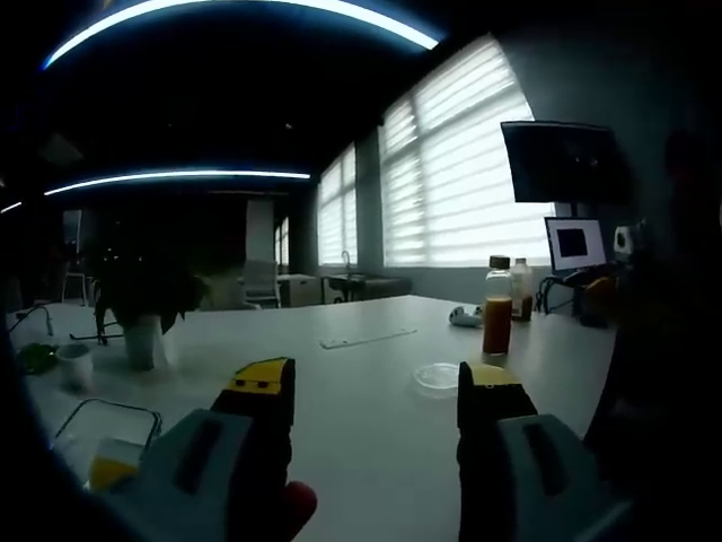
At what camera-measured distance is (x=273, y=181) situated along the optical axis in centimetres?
410.0

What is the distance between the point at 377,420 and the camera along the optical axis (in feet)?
0.997

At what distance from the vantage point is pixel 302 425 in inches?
11.30

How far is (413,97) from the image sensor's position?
79.25 inches

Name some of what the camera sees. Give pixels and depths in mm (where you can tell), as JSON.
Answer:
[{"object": "bottle", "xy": [496, 321], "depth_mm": 476}, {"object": "monitor", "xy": [577, 243]}]

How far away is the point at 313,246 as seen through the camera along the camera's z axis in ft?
15.940

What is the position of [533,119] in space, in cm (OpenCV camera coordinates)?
(102.4, -89.8, 103.2)

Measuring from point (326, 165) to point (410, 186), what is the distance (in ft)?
7.859

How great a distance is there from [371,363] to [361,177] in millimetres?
2795

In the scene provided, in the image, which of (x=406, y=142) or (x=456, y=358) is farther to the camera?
(x=406, y=142)

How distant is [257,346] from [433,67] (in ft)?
8.508

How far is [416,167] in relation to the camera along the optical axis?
2.067 meters

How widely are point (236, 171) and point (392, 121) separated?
2.653 m

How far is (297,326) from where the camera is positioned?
855 mm

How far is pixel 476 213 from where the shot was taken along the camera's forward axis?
1.536 metres

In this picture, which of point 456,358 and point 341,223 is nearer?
point 456,358

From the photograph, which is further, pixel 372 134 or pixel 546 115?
pixel 372 134

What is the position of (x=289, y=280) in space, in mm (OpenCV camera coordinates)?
(-1052, 234, 3025)
